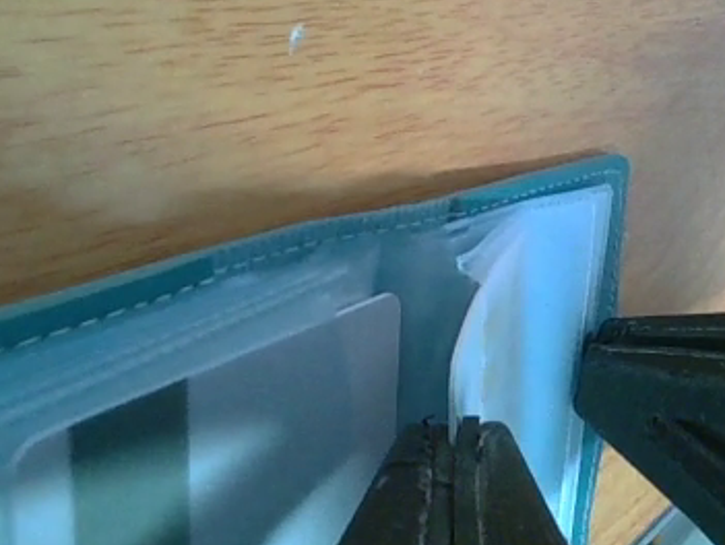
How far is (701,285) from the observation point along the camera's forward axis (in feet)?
0.696

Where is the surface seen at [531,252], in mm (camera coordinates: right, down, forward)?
(29, -3, 135)

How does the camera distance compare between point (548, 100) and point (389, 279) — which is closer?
point (389, 279)

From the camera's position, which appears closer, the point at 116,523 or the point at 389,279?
the point at 116,523

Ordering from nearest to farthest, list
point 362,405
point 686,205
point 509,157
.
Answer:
1. point 362,405
2. point 509,157
3. point 686,205

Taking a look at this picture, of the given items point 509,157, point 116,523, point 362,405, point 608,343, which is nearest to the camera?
point 116,523

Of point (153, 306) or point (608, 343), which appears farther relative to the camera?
point (608, 343)

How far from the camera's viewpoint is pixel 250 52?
0.095m

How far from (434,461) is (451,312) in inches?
1.13

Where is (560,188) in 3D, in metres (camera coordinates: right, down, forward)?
(0.036, -0.015, 0.144)

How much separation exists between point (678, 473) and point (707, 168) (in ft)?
0.273

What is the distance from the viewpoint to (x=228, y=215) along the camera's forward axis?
3.92 inches

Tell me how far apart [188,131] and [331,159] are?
0.072 ft

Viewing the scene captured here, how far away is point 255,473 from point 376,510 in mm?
23

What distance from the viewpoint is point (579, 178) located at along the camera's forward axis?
0.148 metres

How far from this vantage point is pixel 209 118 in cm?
9.4

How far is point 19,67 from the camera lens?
3.08 inches

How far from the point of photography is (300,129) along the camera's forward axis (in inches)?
4.06

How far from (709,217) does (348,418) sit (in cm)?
14.1

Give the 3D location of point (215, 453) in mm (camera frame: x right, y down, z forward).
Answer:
(-15, 18, 88)

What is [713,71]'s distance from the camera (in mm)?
183

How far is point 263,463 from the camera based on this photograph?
93mm

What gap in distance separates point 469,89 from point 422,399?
48 mm
